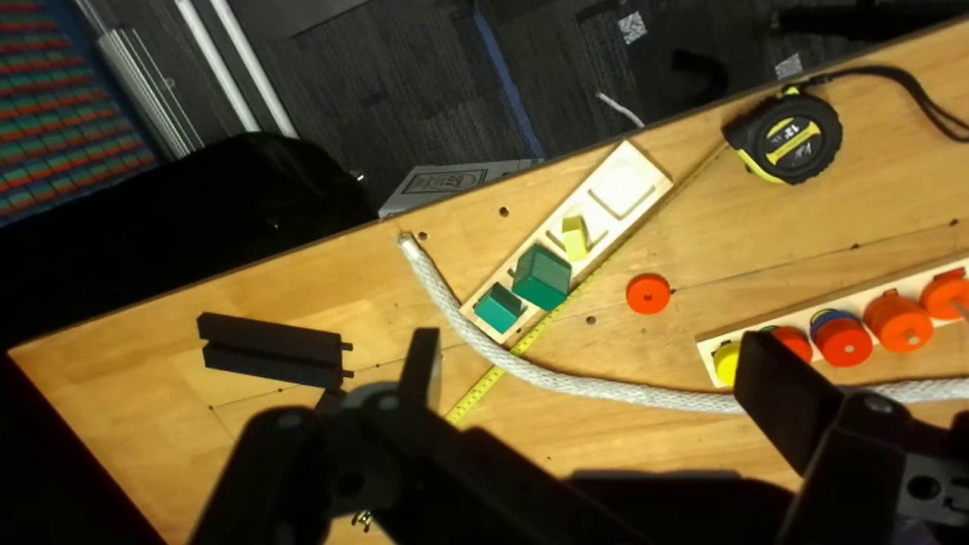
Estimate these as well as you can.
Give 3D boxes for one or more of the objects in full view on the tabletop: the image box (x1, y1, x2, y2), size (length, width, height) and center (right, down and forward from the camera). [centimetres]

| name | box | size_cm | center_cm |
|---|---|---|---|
| orange wooden disc | [865, 294, 934, 353] | [3.6, 3.3, 4.2] | [32.9, 3.7, 44.5] |
| black plastic part | [197, 313, 354, 388] | [16.5, 6.2, 1.7] | [-22.2, 8.2, 59.0] |

